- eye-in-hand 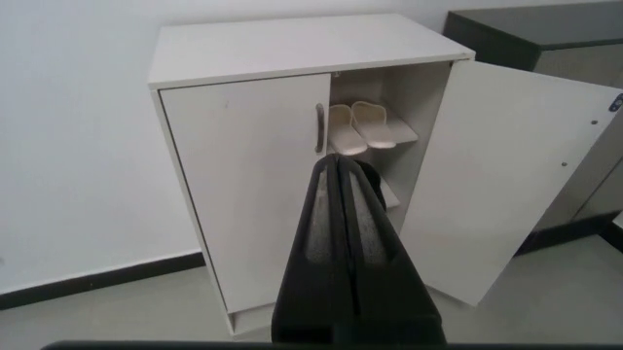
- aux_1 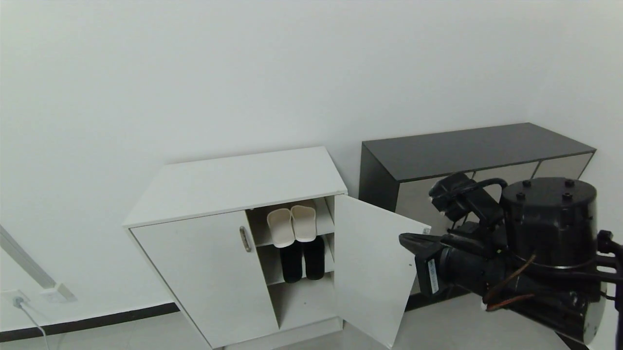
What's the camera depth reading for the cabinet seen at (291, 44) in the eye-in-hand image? 49.6 centimetres
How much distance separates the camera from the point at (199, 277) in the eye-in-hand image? 100.1 centimetres
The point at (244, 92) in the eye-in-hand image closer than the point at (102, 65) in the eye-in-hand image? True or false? true
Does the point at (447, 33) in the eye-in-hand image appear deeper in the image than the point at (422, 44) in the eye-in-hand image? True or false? true
